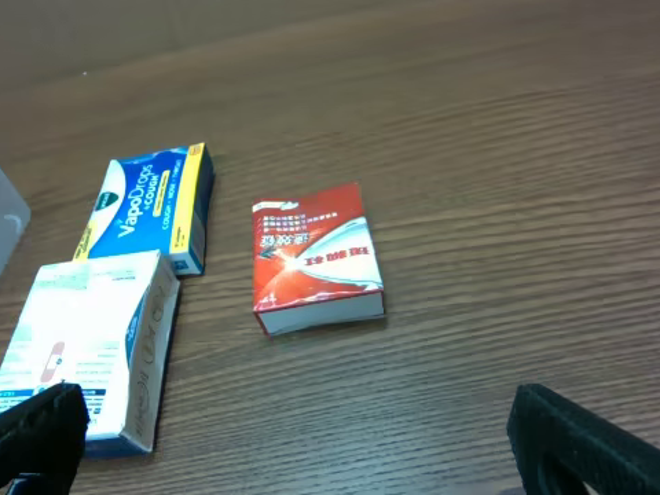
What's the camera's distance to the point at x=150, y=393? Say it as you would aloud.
Twenty-three centimetres.
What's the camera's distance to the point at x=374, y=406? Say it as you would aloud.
Twenty-two centimetres.
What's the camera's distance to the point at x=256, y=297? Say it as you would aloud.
Twenty-four centimetres.
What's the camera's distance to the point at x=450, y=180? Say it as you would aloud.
Thirty-three centimetres.
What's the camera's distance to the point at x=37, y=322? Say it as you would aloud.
Twenty-three centimetres.
